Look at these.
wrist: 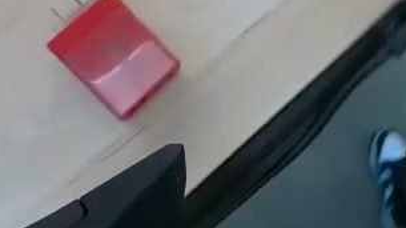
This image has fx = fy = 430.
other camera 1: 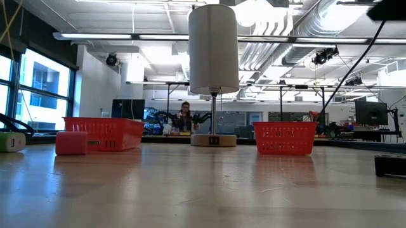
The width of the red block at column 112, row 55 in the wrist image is six centimetres.
